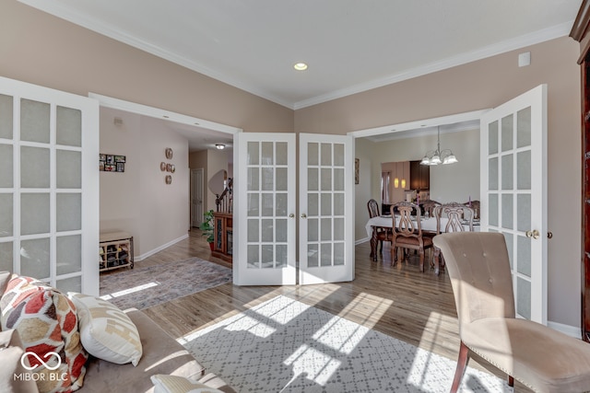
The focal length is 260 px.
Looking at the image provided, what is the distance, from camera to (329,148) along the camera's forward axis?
12.4 ft

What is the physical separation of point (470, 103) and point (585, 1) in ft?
3.40

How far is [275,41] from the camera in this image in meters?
2.64

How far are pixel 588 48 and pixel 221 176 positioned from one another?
7211mm

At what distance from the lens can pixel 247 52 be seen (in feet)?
9.33

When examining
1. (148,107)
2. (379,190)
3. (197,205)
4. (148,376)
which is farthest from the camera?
(197,205)

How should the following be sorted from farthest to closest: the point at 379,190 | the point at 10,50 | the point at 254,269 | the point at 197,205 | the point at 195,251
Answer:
the point at 197,205 → the point at 379,190 → the point at 195,251 → the point at 254,269 → the point at 10,50

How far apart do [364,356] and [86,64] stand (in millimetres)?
3390

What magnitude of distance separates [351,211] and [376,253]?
1.58 meters

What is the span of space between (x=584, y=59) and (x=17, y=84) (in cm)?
439

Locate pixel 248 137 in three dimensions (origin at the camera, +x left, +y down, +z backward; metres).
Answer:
(0.63, -0.80, -3.56)

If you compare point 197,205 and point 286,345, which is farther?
point 197,205

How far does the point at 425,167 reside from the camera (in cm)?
671

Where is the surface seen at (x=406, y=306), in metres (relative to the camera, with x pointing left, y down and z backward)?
(-1.25, 1.23, -2.96)

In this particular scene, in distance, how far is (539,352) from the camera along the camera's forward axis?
131 cm

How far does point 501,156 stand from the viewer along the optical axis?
252 centimetres

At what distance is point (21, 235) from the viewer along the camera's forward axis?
6.39 ft

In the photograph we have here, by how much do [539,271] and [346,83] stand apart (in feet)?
9.63

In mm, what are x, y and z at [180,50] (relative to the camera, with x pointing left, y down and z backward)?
(1228, -1569, -2824)

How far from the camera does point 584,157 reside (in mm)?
2152

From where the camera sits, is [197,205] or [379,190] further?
[197,205]

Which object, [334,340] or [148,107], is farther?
[148,107]

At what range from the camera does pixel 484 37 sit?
8.39 ft
